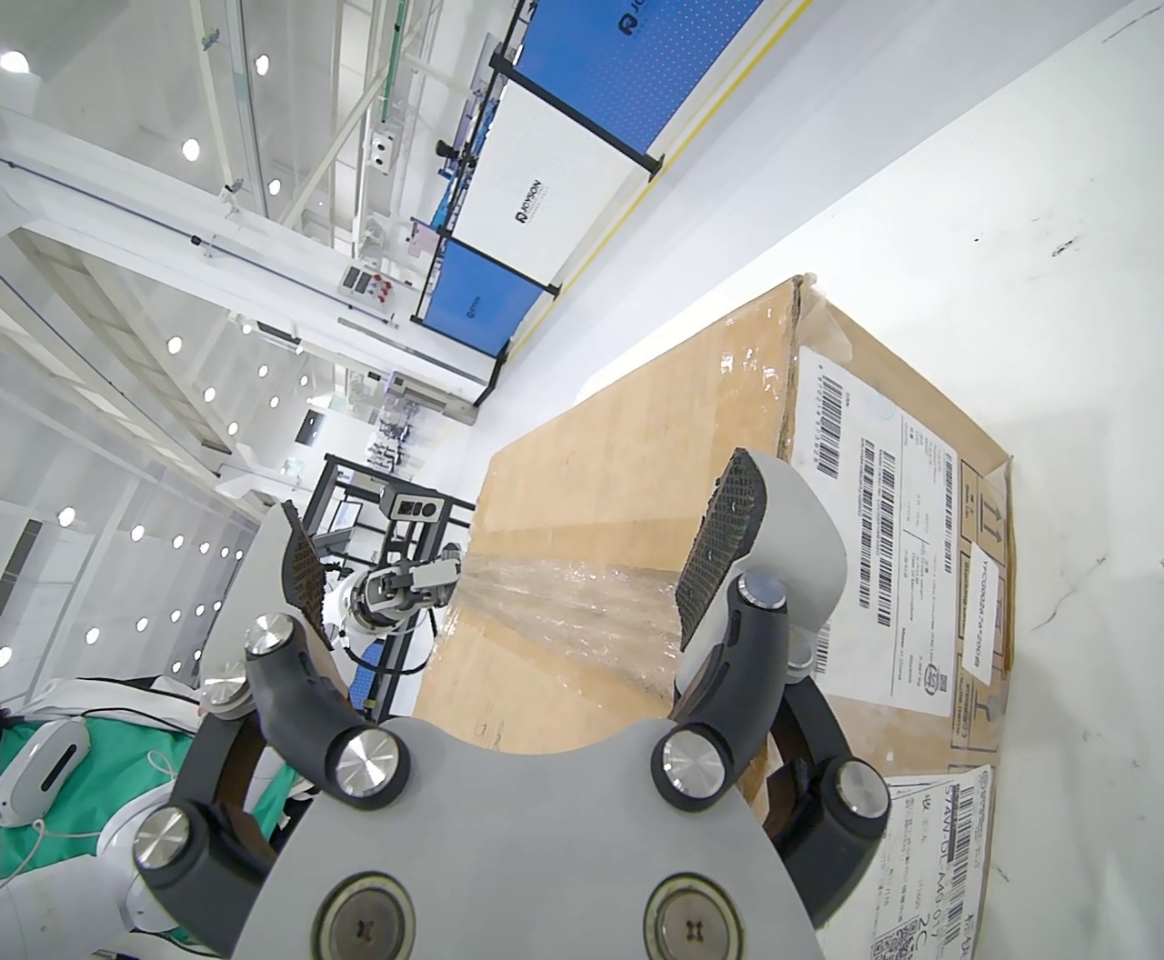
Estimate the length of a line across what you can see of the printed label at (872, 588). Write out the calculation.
Physical size ≈ 10.1 cm
Edge pixels: (872, 701), (874, 390)
Size in pixels = √((874 − 872)² + (701 − 390)²) = 311 px
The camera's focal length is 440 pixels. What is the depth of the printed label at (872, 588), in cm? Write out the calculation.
Depth = focal length × physical size / size in pixels = 440 × 10.1 / 311 = 14.3 cm
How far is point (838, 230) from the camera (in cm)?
33.9
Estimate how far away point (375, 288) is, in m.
4.171
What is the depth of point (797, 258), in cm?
37.3
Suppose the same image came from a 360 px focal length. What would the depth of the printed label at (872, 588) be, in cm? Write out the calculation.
Depth = focal length × physical size / size in pixels = 360 × 10.1 / 311 = 11.7 cm
